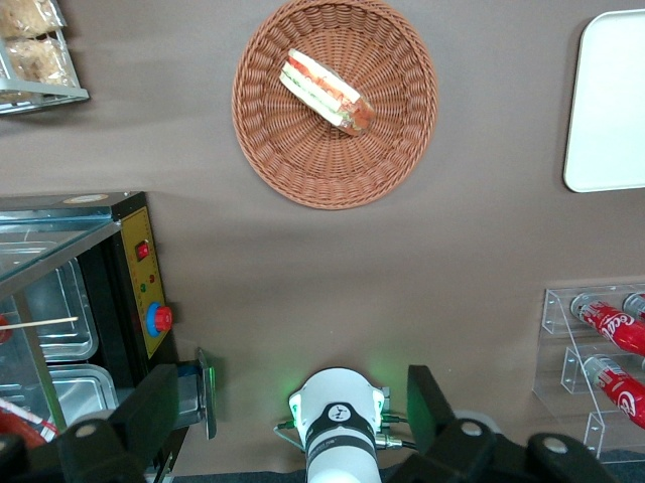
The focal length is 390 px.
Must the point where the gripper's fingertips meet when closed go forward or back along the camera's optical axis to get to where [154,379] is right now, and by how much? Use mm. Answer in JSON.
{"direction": "back", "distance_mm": 30}

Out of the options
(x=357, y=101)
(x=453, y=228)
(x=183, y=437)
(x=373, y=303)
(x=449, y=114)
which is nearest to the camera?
(x=357, y=101)

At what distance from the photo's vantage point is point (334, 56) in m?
0.577

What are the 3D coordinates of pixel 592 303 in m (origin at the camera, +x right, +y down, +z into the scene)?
(0.488, 0.104, 0.710)

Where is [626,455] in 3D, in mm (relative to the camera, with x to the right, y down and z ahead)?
(641, 445, 832)

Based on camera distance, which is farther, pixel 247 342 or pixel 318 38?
pixel 247 342

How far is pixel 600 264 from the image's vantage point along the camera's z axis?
2.304 ft

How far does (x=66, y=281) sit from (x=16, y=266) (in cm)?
20.5

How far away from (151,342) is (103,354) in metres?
0.070

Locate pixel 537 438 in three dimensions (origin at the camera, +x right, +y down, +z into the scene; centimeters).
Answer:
(5.5, 5.0, 10.0)

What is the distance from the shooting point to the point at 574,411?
80.6cm

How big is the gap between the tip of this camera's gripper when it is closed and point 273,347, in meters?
0.606

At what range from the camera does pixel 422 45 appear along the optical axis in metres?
0.532

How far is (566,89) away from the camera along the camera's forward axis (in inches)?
23.81

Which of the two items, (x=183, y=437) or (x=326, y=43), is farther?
(x=183, y=437)

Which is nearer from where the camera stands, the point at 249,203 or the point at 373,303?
the point at 249,203

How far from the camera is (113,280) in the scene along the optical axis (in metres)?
0.545

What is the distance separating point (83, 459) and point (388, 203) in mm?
603

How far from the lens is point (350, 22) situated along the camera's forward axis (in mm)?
551

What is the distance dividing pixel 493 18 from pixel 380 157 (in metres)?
0.257

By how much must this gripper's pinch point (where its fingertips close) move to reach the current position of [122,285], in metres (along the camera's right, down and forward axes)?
(-0.278, 0.003, 0.393)

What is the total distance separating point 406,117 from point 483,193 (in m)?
0.189

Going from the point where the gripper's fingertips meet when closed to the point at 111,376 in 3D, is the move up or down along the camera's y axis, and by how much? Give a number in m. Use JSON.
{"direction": "down", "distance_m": 0.145}

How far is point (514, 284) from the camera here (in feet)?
2.337

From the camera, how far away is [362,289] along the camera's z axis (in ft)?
2.331

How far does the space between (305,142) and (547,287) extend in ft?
1.676

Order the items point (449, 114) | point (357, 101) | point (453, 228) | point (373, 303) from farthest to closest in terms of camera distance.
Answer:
point (373, 303)
point (453, 228)
point (449, 114)
point (357, 101)
